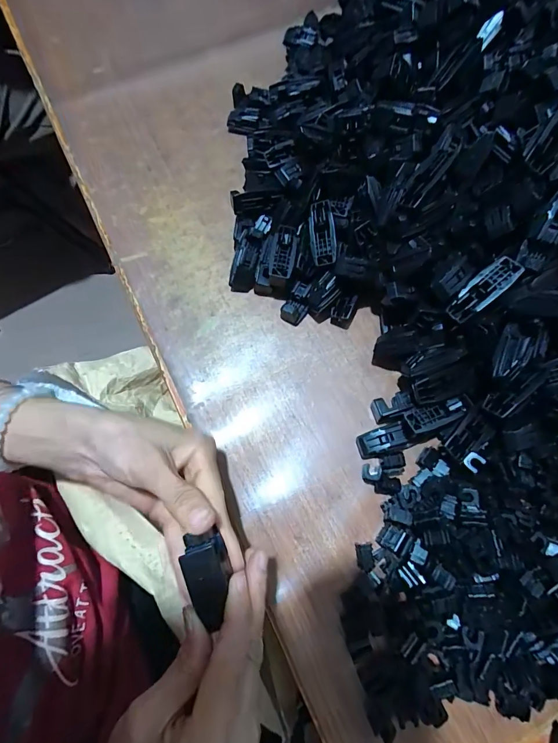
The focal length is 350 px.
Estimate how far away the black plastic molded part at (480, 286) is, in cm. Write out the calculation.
Opposite edges: (450, 317), (517, 261)
Actual size ~ 6.1 cm
Size in the image = sqrt((517 - 450)**2 + (317 - 261)**2) = 87 px
Depth = focal length * actual size / size in the image = 350 * 6.1 / 87 = 24.5 cm
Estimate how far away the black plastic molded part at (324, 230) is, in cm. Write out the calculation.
Opposite edges: (318, 201), (326, 266)
Actual size ~ 5.4 cm
Size in the image = sqrt((326 - 318)**2 + (266 - 201)**2) = 65 px
Depth = focal length * actual size / size in the image = 350 * 5.4 / 65 = 29.1 cm
